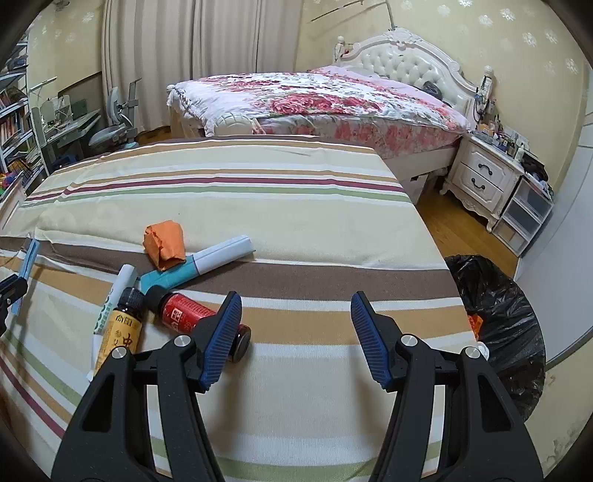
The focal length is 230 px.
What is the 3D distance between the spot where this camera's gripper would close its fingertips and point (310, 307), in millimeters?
22

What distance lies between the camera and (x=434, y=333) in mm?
133

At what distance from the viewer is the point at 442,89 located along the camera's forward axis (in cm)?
139.4

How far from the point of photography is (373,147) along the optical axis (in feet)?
2.672

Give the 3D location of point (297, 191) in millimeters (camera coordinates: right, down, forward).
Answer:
(0, -51, 242)

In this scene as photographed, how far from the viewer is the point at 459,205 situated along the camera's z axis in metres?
1.485

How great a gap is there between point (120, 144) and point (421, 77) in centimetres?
296.3

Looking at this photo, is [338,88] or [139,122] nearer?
[338,88]

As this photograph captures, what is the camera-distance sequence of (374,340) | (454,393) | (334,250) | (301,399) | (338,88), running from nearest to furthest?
1. (454,393)
2. (374,340)
3. (301,399)
4. (334,250)
5. (338,88)

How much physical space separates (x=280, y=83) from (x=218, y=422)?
3.979 ft

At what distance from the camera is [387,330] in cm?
8.3

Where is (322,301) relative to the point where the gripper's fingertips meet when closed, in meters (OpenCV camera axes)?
(0.016, 0.006, 0.022)

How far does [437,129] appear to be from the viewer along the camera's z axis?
0.990 m

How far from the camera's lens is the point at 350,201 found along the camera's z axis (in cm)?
23.5

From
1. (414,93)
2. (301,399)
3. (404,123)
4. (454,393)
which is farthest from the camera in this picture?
(414,93)

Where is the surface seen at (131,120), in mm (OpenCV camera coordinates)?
(-1624, -1160, 1567)

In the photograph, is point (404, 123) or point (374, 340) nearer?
point (374, 340)

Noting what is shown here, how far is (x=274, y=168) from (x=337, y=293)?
0.605 ft

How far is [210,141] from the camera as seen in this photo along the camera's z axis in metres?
0.344

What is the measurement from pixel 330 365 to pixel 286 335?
0.033 meters

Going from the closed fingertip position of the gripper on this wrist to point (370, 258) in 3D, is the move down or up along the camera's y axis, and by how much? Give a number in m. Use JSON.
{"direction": "up", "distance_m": 0.021}

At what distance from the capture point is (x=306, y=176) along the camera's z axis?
26.7 centimetres

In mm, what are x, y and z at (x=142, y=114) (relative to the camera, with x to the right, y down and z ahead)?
(-1800, -1463, 1916)

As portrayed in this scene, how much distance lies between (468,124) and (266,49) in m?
2.521

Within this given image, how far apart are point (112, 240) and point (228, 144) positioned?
23.3cm

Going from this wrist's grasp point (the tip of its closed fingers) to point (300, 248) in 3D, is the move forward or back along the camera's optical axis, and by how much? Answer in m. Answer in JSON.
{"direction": "forward", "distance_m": 0.055}

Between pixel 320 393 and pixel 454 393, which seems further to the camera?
pixel 320 393
